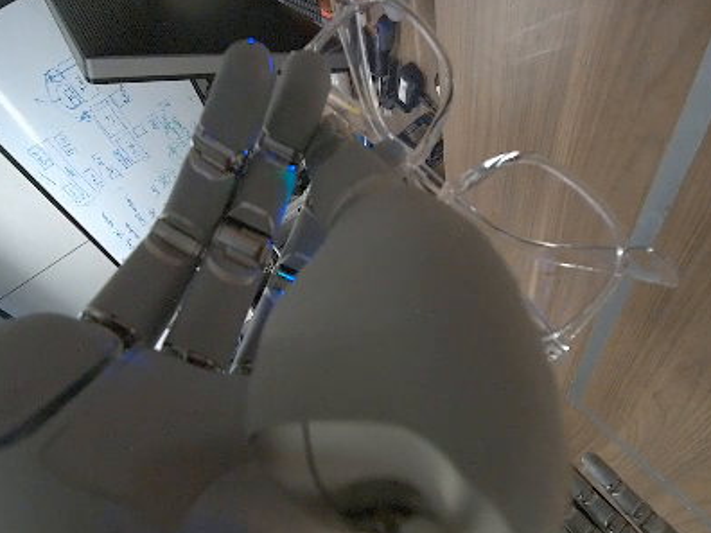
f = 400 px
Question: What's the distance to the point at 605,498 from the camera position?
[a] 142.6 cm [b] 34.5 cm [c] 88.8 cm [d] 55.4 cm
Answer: [b] 34.5 cm

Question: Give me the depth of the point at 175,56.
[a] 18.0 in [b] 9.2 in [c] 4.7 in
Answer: [a] 18.0 in

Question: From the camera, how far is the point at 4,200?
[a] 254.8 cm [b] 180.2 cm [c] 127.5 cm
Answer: [b] 180.2 cm

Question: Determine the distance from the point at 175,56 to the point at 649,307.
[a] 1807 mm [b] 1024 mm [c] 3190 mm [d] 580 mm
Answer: [d] 580 mm

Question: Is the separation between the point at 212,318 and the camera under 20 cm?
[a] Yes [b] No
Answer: [a] Yes

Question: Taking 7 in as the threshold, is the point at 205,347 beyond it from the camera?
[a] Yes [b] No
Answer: [b] No

